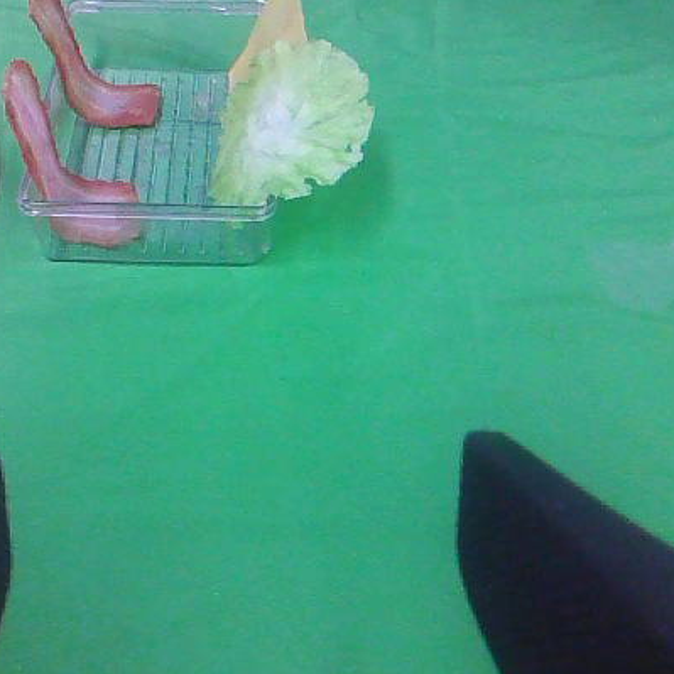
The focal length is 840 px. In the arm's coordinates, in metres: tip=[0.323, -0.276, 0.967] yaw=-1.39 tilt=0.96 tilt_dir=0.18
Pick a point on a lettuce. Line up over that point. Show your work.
Lettuce: pixel (294, 122)
Going straight down, the gripper lands: below the image
Gap right in the image: about 0.046 m
Gap up in the image: about 0.276 m
Image right, in the arm's axes = (cos(yaw), sin(yaw)) = (cos(-1.39), sin(-1.39)) = (0.180, -0.984)
Image up, in the arm's axes = (-sin(yaw), cos(yaw)) = (0.984, 0.180)
Move = gap right * image right + gap up * image up = 0.046 * (0.180, -0.984) + 0.276 * (0.984, 0.180) = (0.280, 0.004) m
Goal = tip + move = (0.323, -0.276) + (0.280, 0.004) = (0.603, -0.272) m
Distance to move = sqrt(0.280^2 + 0.004^2) = 0.280 m
Already lined up (within 0.02 m)? 0.280 >= 0.02, so no
